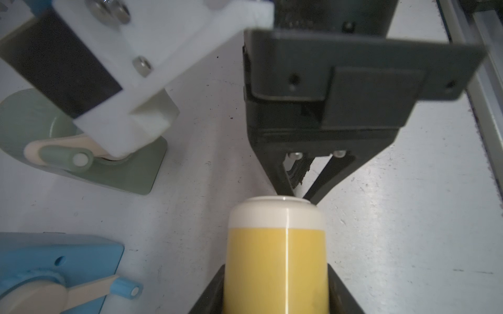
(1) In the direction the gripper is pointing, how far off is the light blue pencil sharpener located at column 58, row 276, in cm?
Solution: About 0.8 cm.
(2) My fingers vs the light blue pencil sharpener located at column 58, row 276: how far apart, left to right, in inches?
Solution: 5.2 in left, approximately.
